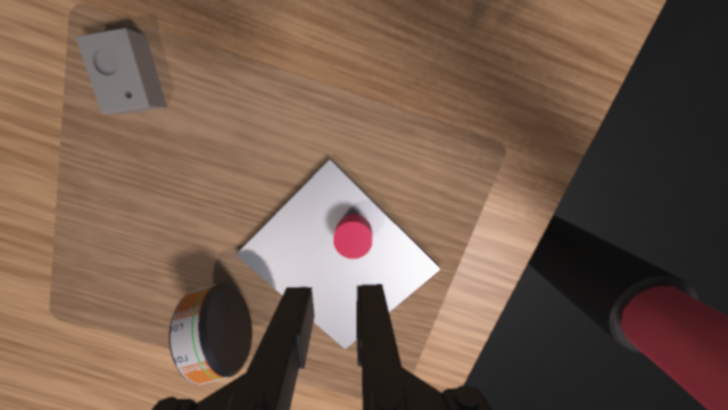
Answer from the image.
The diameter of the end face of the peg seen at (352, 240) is 0.036 m.
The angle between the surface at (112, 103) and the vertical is 90 degrees.
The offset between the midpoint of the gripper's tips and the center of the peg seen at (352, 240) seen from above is 0.048 m.
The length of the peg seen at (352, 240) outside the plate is 0.024 m.
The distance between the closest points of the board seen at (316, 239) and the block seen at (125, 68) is 0.138 m.
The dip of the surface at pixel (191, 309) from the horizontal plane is 62 degrees.
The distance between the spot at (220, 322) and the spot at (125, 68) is 0.229 m.
